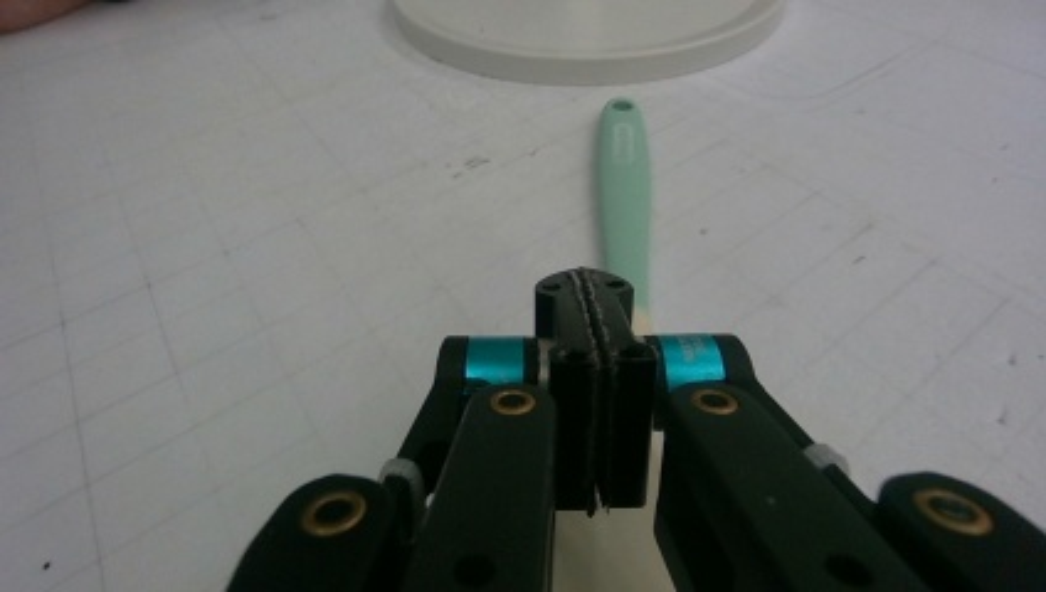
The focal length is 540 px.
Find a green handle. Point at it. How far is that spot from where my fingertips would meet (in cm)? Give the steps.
Where the fingertips would meet: at (566, 335), depth ≈ 11.2 cm
Green handle: at (622, 166), depth ≈ 18.9 cm
Forward = object depth - fingertip depth = 18.9 - 11.2 = 7.7 cm
Right of the fingertips ≈ 2.6 cm
Down from the fingertips ≈ -5.4 cm
Total distance = sqrt(forward^2 + right^2 + down^2) = sqrt(7.7^2 + 2.6^2 + (-5.4)^2) = 9.8 cm
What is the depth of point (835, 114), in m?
0.209
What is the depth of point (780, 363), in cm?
13.5
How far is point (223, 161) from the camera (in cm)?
20.6
